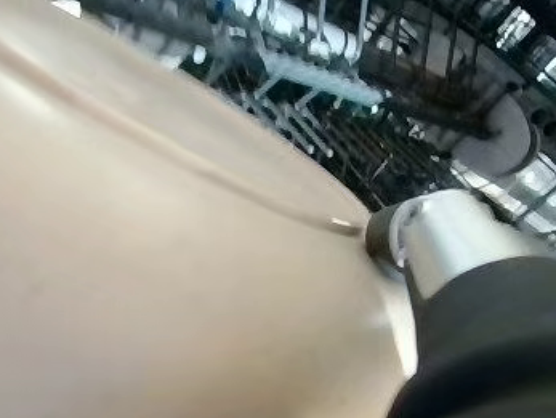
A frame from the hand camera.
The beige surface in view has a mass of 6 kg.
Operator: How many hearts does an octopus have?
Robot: Three hearts
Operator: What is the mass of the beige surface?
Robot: The mass of the beige surface is 6 kg.
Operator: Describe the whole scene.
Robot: A smooth beige surface with a raised ridge fills much of the tilted view. A silver-and-black gripper part is at the right, touching or close to the surface's edge. Behind it is a blurry, cluttered area with dark rack-like bars and bright patches.
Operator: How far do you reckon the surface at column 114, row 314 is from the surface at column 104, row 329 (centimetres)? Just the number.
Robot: 0.3
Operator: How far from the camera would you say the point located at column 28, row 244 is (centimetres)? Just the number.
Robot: 7.3
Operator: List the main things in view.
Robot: Smooth beige surface, silver-and-black gripper part, dark wire racks
